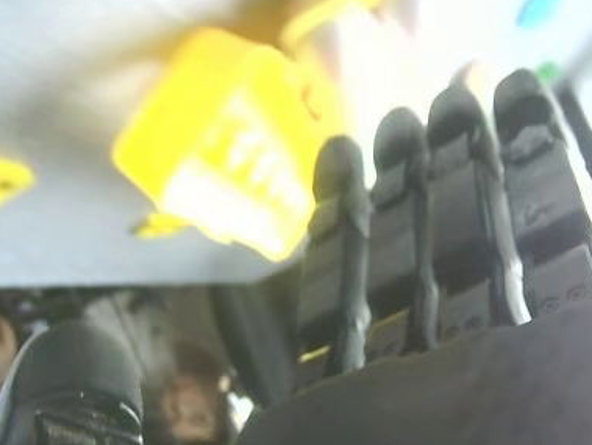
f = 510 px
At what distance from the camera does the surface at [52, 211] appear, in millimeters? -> Depth: 327mm.
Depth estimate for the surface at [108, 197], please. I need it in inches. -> Approximately 13.5in.
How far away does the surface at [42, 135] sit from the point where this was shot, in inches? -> It's roughly 10.3in from the lens.
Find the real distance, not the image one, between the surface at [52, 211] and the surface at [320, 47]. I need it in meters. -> I'd say 0.192m.
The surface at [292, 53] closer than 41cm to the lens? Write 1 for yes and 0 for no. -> 1
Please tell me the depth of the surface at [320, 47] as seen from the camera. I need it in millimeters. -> Close to 231mm.
